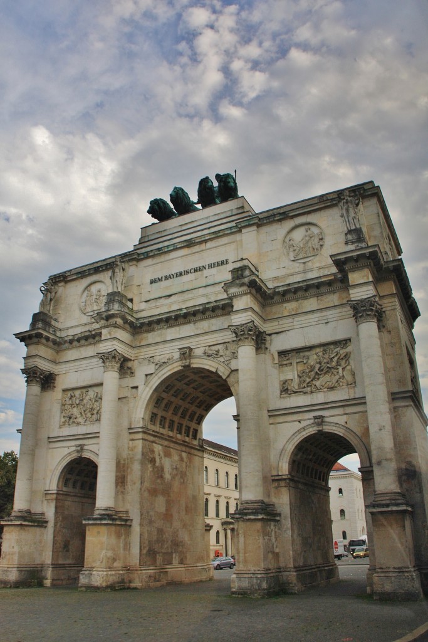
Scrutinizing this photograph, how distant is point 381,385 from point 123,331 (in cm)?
1241

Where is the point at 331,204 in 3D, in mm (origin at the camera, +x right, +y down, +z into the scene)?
(5229, -5188, 24562)

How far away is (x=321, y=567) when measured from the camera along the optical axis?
2330 cm

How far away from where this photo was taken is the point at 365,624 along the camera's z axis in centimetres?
1238

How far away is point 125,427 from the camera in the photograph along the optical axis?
25.5 m

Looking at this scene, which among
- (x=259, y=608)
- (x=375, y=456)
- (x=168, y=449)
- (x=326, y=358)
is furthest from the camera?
(x=168, y=449)

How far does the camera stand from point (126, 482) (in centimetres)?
2462

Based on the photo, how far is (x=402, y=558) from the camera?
17250 millimetres

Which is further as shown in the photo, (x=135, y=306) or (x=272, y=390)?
(x=135, y=306)

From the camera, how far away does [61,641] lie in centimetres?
1112

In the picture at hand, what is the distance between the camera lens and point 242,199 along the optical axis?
2858cm

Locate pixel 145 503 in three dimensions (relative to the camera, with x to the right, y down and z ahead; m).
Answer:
(-3.03, 8.10, 24.53)

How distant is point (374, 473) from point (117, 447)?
464 inches

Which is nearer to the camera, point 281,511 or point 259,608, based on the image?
point 259,608

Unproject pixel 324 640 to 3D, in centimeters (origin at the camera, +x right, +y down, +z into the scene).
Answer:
(213, 616, 1068)

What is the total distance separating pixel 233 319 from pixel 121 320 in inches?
239

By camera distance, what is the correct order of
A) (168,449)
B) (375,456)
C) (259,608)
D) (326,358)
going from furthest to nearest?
(168,449) → (326,358) → (375,456) → (259,608)

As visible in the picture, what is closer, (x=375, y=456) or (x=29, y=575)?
(x=375, y=456)

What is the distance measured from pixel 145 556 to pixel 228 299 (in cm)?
1164

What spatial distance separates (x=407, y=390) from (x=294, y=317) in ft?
18.5

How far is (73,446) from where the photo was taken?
2691 centimetres

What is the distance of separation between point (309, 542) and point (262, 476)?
12.7 feet

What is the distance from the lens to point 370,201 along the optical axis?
79.0 feet
